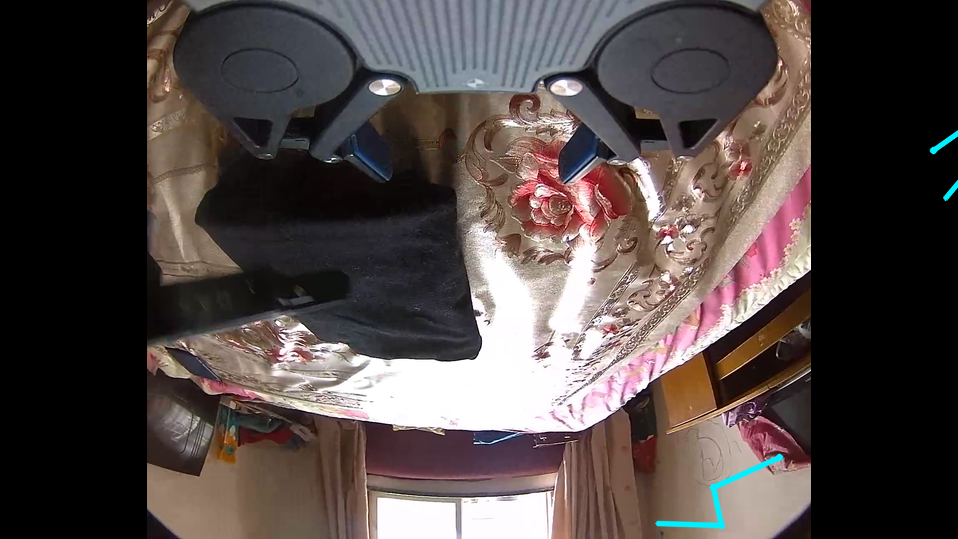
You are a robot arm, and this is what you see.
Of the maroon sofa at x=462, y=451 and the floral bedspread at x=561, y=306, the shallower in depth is the floral bedspread.
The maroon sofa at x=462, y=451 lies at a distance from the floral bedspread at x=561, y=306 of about 190cm.
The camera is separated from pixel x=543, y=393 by 64cm.
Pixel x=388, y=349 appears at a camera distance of 30cm.
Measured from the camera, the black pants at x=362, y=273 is 22cm away.
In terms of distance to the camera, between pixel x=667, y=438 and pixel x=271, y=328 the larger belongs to pixel x=667, y=438.
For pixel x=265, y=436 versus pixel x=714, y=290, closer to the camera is pixel x=714, y=290.
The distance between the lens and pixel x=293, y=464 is 151cm.
